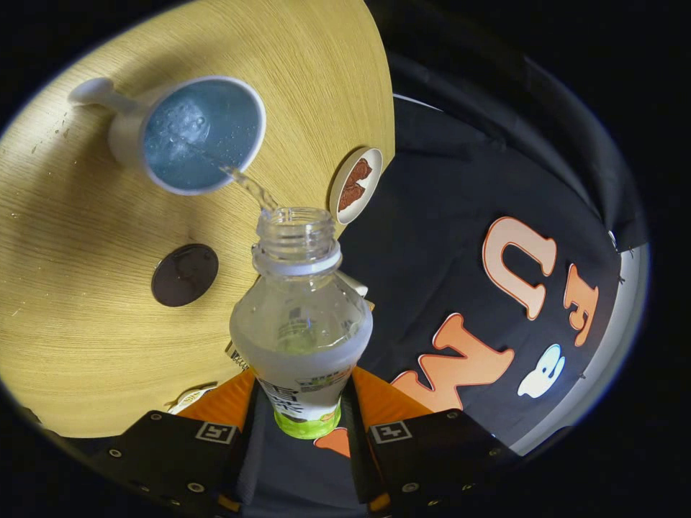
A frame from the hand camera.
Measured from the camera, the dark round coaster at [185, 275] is 26.1 centimetres away.
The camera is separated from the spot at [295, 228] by 7.4 centimetres.
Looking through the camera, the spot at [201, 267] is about 28.3 centimetres away.
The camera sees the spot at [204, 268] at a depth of 29.0 centimetres.
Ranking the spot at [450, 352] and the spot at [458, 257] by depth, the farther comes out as the spot at [458, 257].
